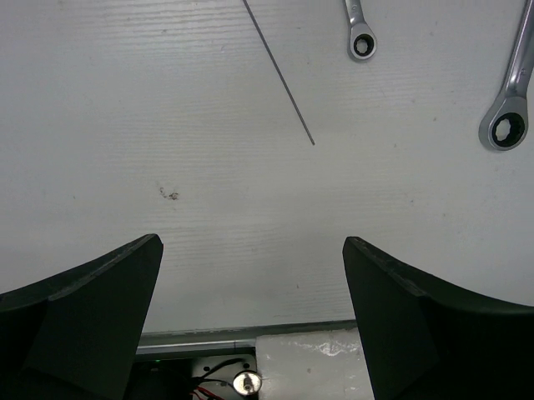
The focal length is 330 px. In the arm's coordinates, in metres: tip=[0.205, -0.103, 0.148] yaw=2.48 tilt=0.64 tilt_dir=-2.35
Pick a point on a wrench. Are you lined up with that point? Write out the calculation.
Wrench: pixel (509, 107)
Going straight down, the gripper lands at: (244, 185)
Gap right in the image ≈ 0.220 m
Gap up in the image ≈ 0.065 m
Image right, in the arm's axes = (cos(yaw), sin(yaw)) = (cos(2.48), sin(2.48)) = (-0.789, 0.614)
Image up, in the arm's axes = (-sin(yaw), cos(yaw)) = (-0.614, -0.789)
Move = gap right * image right + gap up * image up = 0.220 * (-0.789, 0.614) + 0.065 * (-0.614, -0.789) = (-0.213, 0.084) m
Goal = tip + move = (0.205, -0.103) + (-0.213, 0.084) = (-0.008, -0.019) m
Length of the move = sqrt((-0.213)^2 + 0.084^2) = 0.229 m
Lined up (within 0.02 m)? 0.229 >= 0.02, so no
